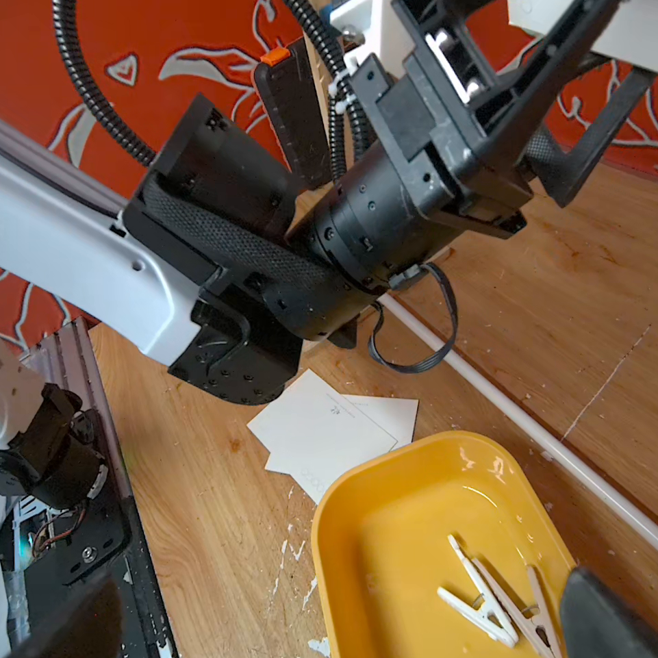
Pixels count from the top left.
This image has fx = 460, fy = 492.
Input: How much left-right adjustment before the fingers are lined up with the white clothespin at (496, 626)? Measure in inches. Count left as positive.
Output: -4.2
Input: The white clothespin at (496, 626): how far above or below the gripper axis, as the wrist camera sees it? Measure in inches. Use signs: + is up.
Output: -9.2
